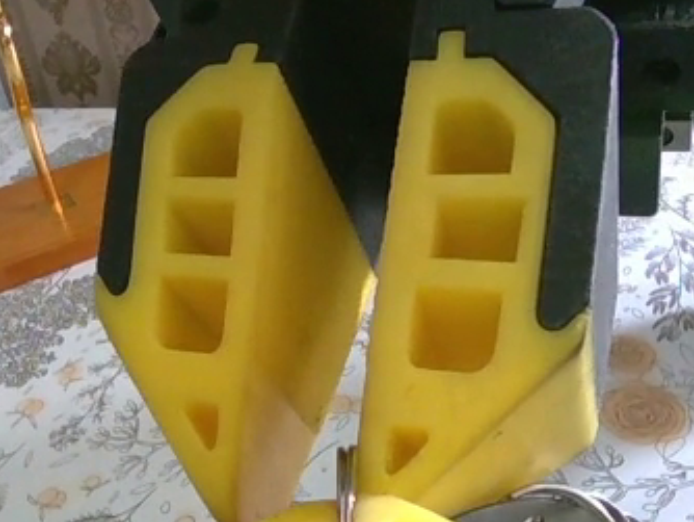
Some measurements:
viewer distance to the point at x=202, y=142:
12 cm
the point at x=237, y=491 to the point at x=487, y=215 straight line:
5 cm
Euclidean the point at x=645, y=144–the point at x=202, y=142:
8 cm
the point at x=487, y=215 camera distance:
10 cm
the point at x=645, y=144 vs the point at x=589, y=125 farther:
the point at x=645, y=144
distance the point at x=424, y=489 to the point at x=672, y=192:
48 cm
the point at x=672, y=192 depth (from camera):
53 cm
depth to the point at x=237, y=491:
10 cm
